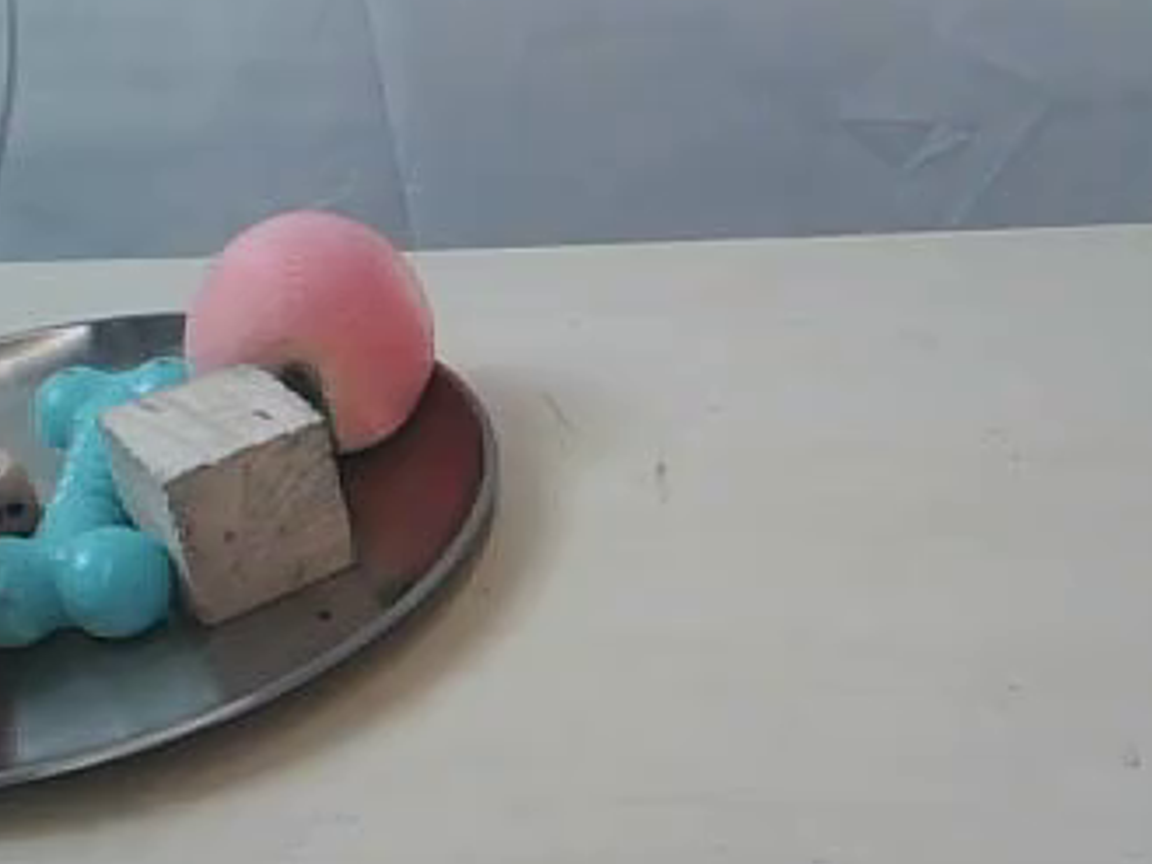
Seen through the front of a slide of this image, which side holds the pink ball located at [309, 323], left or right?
left
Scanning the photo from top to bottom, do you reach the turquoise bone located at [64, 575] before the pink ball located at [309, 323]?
no
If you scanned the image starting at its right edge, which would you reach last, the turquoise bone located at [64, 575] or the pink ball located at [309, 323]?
the turquoise bone
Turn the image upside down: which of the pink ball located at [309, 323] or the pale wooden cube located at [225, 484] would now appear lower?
the pink ball
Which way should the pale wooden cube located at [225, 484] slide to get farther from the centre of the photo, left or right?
left
